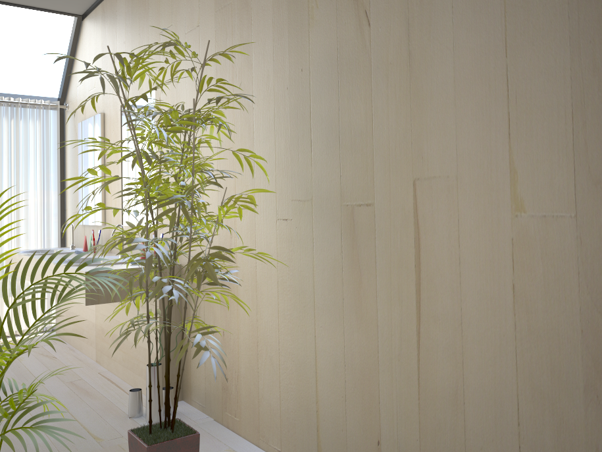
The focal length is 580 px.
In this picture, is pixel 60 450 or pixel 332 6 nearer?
pixel 332 6

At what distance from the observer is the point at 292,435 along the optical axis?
8.20 ft

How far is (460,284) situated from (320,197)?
2.40ft

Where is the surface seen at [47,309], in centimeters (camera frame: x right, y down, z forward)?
(-228, 74, 534)

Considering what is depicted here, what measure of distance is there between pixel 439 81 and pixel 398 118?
205 mm

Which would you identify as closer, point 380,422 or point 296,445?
point 380,422

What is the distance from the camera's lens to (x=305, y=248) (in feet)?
7.79

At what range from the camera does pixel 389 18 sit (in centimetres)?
193

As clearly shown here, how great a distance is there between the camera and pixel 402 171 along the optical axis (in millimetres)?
1913

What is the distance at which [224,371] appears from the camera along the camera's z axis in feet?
9.78

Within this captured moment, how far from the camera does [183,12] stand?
3270 mm

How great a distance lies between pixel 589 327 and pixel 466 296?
37cm

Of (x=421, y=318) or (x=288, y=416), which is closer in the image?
(x=421, y=318)

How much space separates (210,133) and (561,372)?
1.55m

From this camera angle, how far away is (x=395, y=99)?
6.31 ft

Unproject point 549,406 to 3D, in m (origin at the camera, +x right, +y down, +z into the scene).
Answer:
(0.64, 0.46, 1.52)

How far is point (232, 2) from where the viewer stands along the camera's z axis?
2802mm

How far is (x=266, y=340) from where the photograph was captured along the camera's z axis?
264 centimetres

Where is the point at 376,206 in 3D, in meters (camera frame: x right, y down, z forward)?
(0.26, -0.07, 2.02)

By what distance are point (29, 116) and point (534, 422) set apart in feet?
16.2

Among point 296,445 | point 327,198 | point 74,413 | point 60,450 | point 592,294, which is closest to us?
point 592,294

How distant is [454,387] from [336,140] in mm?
966

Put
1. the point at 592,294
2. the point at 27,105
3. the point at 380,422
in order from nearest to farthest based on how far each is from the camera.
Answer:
the point at 592,294 < the point at 380,422 < the point at 27,105
